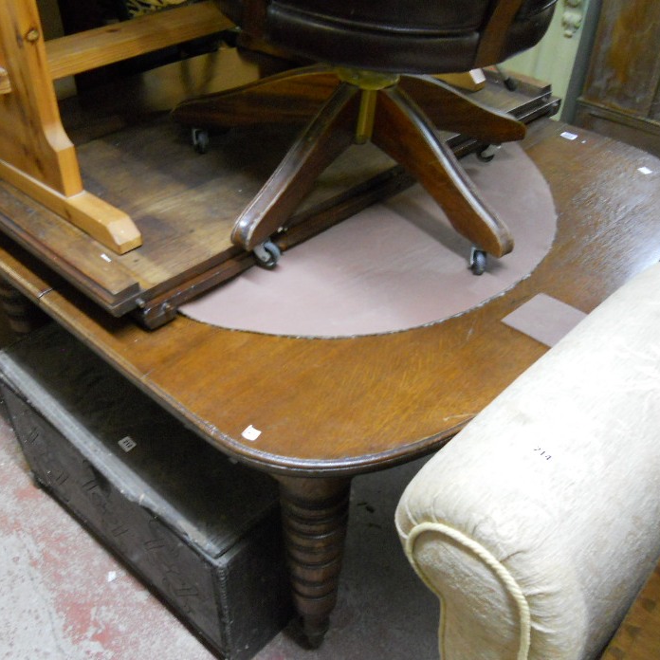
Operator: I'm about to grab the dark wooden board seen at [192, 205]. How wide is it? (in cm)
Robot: 44.5 centimeters
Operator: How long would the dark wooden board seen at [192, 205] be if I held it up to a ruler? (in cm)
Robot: Somewhere around 113.5 centimeters.
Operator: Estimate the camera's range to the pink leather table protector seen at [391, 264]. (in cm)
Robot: About 230.1 centimeters from the camera.
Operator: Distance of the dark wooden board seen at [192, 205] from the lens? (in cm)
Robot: 233.1 centimeters.
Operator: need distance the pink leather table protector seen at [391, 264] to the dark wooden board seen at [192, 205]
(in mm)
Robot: roughly 418 millimeters
